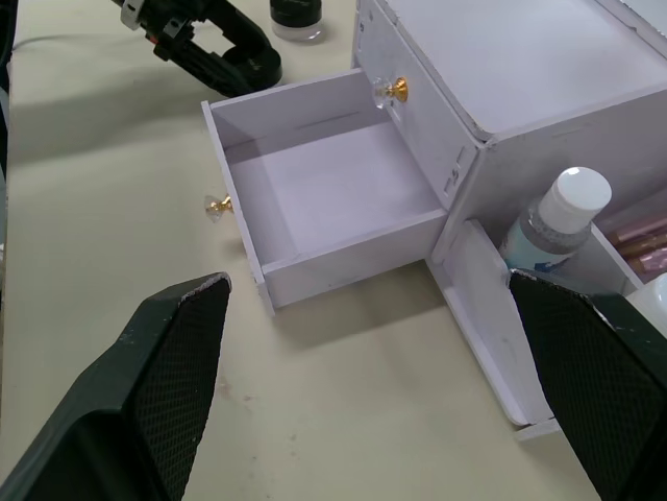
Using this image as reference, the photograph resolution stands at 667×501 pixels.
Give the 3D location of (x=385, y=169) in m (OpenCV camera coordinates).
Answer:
(0.036, -0.058, 0.304)

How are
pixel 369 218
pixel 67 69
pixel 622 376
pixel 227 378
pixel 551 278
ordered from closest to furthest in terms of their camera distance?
pixel 622 376 → pixel 551 278 → pixel 227 378 → pixel 369 218 → pixel 67 69

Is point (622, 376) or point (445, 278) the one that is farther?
point (445, 278)

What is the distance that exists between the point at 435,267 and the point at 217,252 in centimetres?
14.8

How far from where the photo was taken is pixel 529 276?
9.7 centimetres

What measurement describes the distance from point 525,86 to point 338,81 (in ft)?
0.457

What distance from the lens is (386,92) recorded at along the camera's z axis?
234 millimetres

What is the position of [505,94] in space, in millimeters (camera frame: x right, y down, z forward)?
(82, -75, 197)

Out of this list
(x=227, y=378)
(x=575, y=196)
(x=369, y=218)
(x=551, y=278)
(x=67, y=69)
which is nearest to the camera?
(x=551, y=278)

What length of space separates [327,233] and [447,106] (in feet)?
0.381

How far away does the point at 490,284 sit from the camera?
0.222m

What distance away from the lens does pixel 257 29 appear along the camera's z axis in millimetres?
335

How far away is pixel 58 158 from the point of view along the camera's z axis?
0.319m

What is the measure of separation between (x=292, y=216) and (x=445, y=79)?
0.135 meters

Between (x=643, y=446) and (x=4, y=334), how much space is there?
0.312 m

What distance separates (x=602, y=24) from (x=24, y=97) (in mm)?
442

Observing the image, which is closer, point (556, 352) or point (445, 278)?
point (556, 352)

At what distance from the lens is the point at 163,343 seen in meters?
0.065

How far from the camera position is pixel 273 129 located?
0.313 meters

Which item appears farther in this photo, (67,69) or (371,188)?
(67,69)

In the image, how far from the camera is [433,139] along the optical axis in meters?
0.221

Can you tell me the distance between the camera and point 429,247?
0.263m

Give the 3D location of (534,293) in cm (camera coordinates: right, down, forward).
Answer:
(4.6, 1.0, 9.4)
